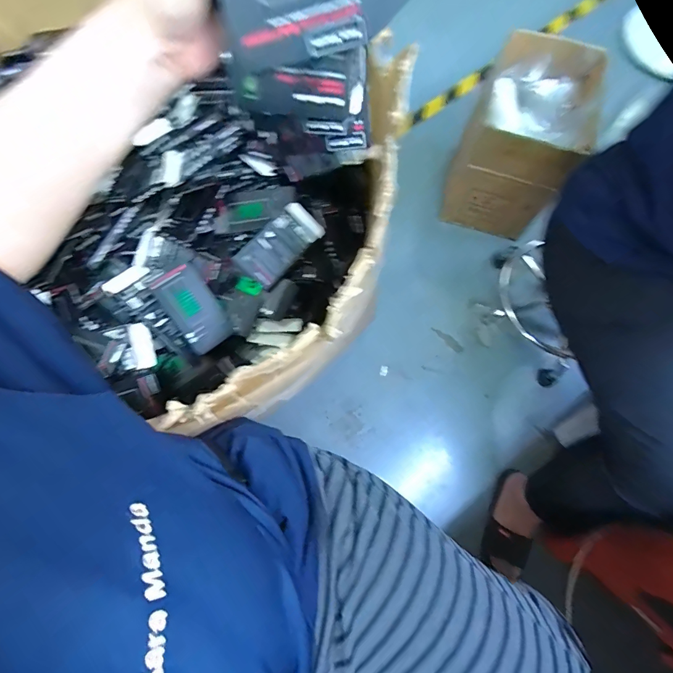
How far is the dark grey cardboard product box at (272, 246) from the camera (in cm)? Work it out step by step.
Endpoints: (247, 277), (311, 215)
Real span: about 16.0 cm
Span in pixels = sqrt((311 - 247)^2 + (277 - 215)^2) = 89 px
Focal length: about 390 px
Depth = focal length * real span / span in pixels = 390 * 16.0 / 89 = 70.1 cm
